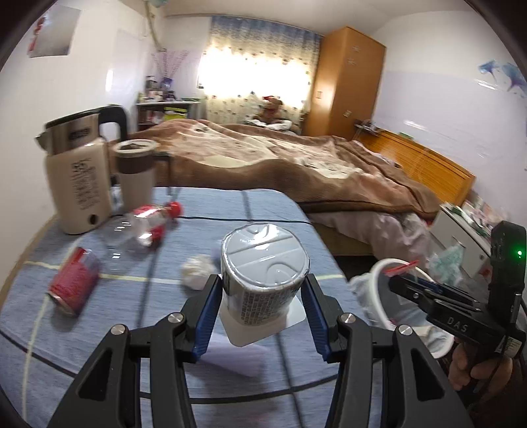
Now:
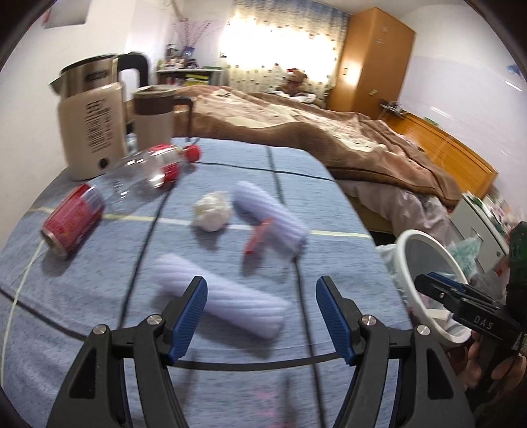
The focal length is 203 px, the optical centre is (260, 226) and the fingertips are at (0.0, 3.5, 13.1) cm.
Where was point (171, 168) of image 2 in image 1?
[156, 229]
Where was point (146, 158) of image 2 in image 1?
[132, 221]
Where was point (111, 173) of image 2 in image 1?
[102, 235]
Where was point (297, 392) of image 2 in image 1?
[282, 415]
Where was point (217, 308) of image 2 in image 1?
[209, 357]
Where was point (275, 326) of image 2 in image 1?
[257, 367]
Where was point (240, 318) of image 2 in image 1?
[228, 363]
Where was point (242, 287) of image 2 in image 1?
[228, 339]
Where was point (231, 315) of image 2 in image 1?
[221, 361]
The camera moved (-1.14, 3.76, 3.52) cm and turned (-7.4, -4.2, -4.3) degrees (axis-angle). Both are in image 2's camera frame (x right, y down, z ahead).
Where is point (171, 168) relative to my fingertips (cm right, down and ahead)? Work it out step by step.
Same point in image 1: (156, 229)
Lens distortion: too large to triangulate
Depth by eye ≈ 25.3 cm
Right of the camera ≈ -12.4 cm
Down from the camera ≈ -8.1 cm
Offset = (right, down, depth) - fingertips = (-12.4, -8.1, 25.3) - (0.0, 3.5, 13.1) = (-12.4, -11.6, 12.2) cm
Between the fingers? no
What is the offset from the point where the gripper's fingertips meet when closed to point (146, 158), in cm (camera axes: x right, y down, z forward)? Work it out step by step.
Same point in image 1: (132, 221)
Lens distortion: too large to triangulate
Depth by eye ≈ 22.4 cm
Right of the camera ≈ -15.0 cm
Down from the camera ≈ -8.9 cm
Offset = (right, down, depth) - fingertips = (-15.0, -8.9, 22.4) - (0.0, 3.5, 13.1) = (-15.0, -12.4, 9.3) cm
Between the fingers? no
